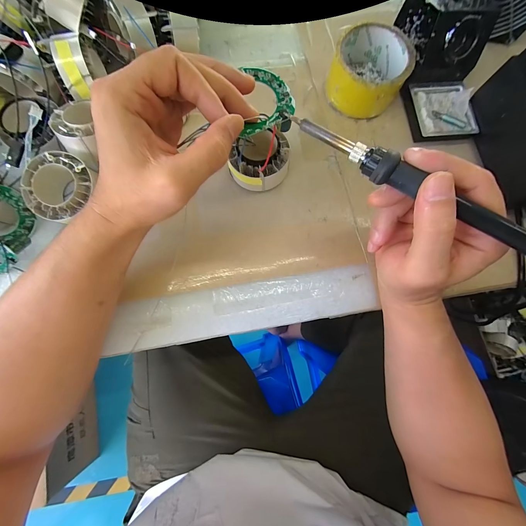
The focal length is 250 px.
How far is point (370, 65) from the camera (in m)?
0.272
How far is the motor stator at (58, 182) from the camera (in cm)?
24.5
